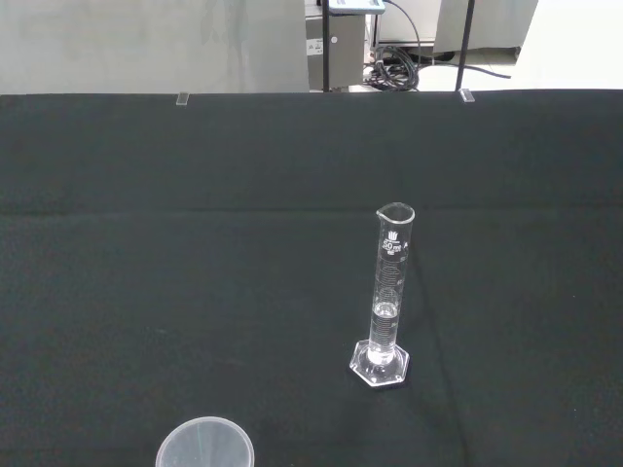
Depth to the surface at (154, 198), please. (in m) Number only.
0.821
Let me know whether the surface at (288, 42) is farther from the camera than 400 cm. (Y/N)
N
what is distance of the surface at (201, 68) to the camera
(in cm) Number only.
191.4
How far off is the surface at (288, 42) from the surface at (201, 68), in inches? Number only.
11.6
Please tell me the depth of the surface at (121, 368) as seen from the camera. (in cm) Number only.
60.4
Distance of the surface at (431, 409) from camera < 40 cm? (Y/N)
N
